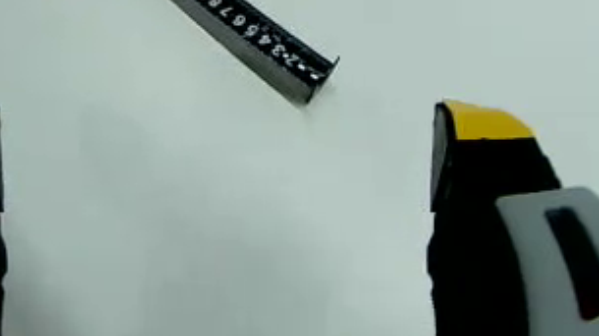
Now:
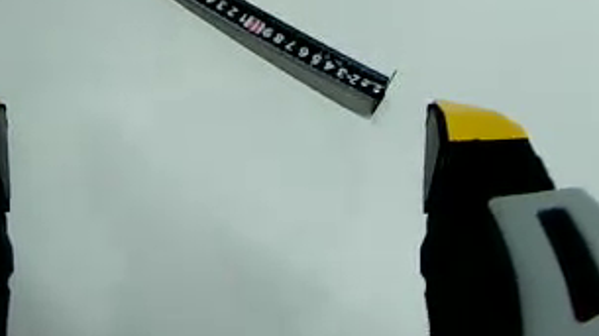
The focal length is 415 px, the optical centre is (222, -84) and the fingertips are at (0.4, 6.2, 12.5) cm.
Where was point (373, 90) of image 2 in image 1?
[310, 75]
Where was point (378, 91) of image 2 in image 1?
[316, 77]
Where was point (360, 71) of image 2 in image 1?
[300, 51]
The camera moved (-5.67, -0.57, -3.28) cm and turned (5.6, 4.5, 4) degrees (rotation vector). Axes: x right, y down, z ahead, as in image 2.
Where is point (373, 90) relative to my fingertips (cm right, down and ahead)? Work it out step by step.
In image 1: (310, 75)
Lens distortion: too large to triangulate
Depth ≈ 23.6 cm
Right of the camera ≈ 9.6 cm
Down from the camera ≈ 11.1 cm
Offset = (right, down, depth) − fingertips = (9.6, 11.1, 23.6) − (0.4, 6.2, 12.5) = (9.2, 4.9, 11.1) cm
Between the fingers? no
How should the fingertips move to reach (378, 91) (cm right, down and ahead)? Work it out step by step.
In image 1: (316, 77)
Lens distortion: too large to triangulate
Depth ≈ 23.5 cm
Right of the camera ≈ 9.9 cm
Down from the camera ≈ 11.2 cm
Offset = (right, down, depth) − fingertips = (9.9, 11.2, 23.5) − (0.4, 6.2, 12.5) = (9.5, 5.0, 11.0) cm
Between the fingers? no
